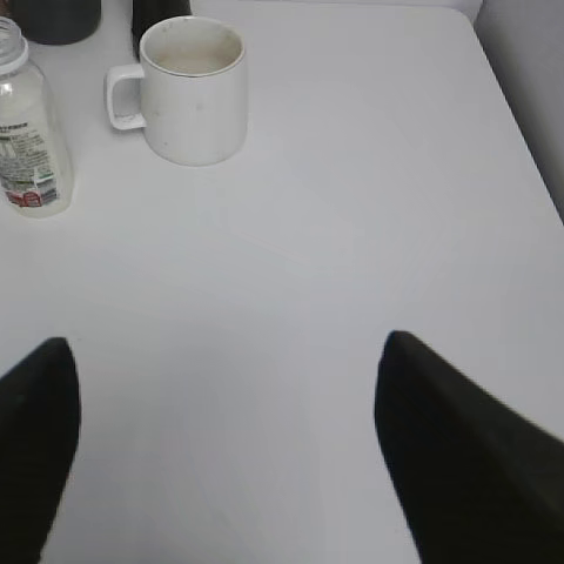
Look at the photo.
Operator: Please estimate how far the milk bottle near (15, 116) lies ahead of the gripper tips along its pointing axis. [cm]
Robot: 27.5 cm
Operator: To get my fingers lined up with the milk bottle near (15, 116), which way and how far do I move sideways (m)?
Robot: 0.131 m to the left
